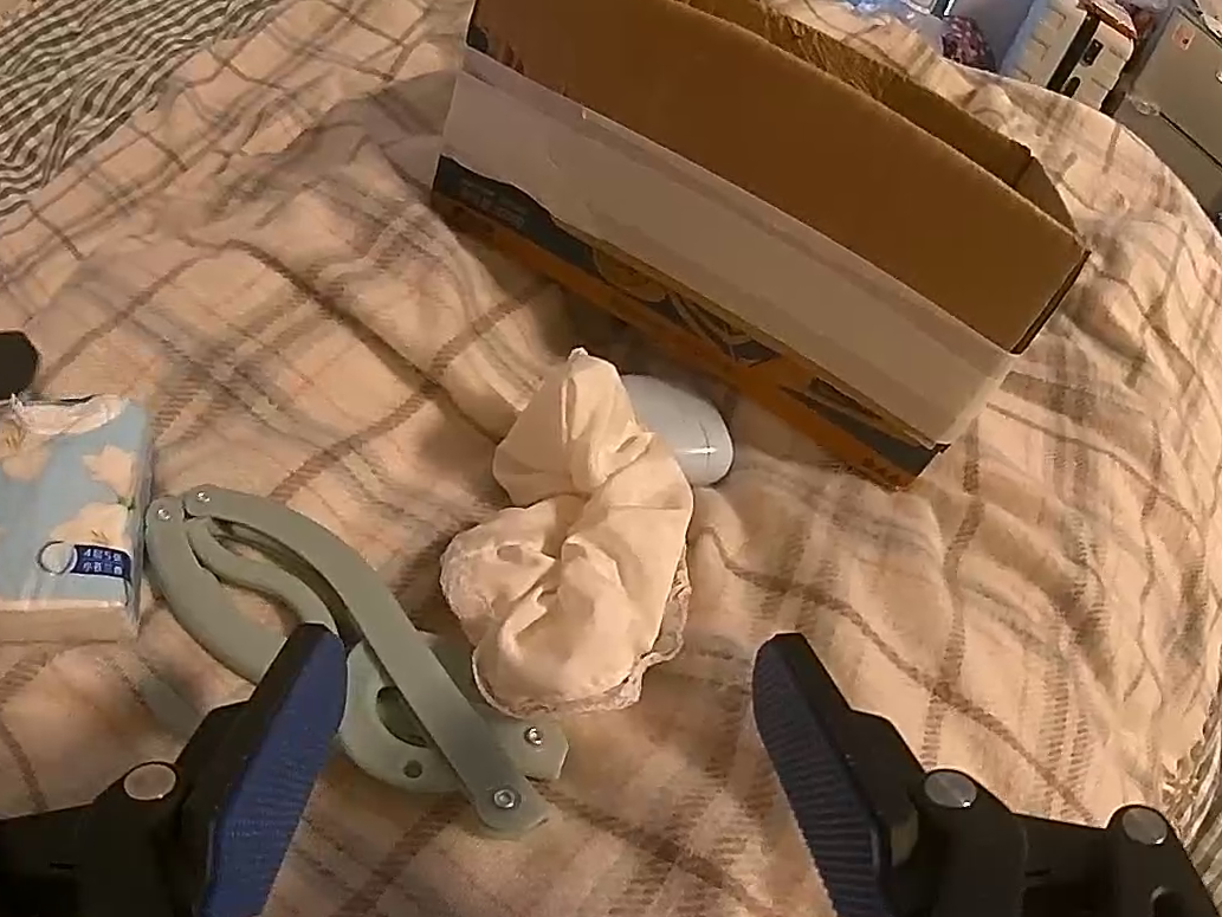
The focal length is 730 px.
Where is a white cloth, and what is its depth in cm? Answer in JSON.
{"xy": [568, 592], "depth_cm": 16.8}
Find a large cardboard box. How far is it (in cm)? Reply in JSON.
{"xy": [726, 175], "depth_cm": 20.5}
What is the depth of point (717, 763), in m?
0.149
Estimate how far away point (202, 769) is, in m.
0.074
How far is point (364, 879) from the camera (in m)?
0.126
